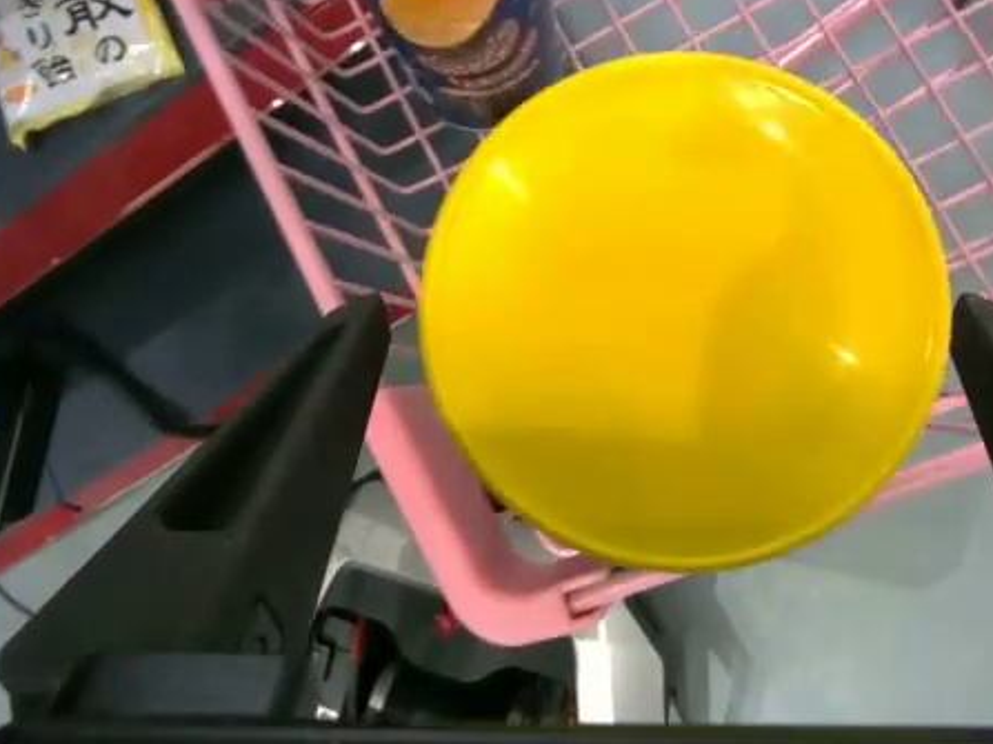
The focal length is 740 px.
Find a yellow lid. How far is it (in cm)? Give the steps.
Position in the image: (678, 212)
Endpoints: (467, 456), (903, 166)
Span in pixels = √((903 - 467)² + (456 - 166)²) = 524 px
Real span ≈ 7.7 cm
Depth = focal length · real span / span in pixels = 740 · 7.7 / 524 = 10.9 cm
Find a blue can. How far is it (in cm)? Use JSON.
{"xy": [445, 1], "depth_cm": 23.9}
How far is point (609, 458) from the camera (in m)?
0.103
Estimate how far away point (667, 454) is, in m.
0.102
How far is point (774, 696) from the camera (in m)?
0.910
